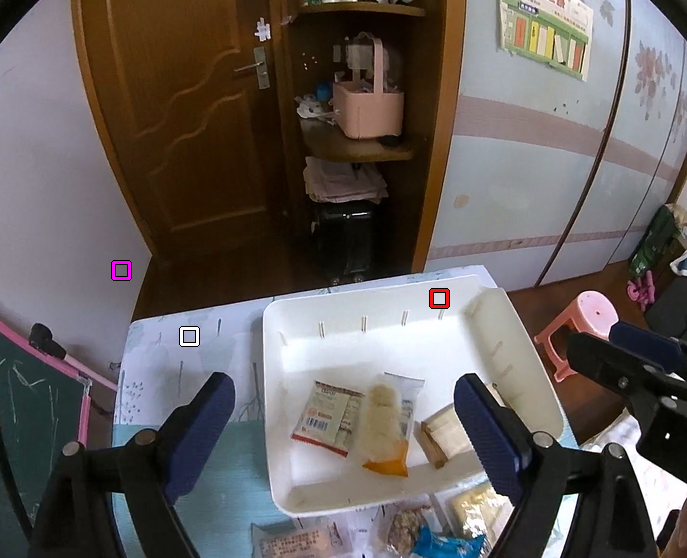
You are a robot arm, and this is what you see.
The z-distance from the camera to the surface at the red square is 16 inches.
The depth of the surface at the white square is 16 inches.
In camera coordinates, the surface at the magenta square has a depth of 43 inches.
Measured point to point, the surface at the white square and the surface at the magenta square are 42 inches apart.
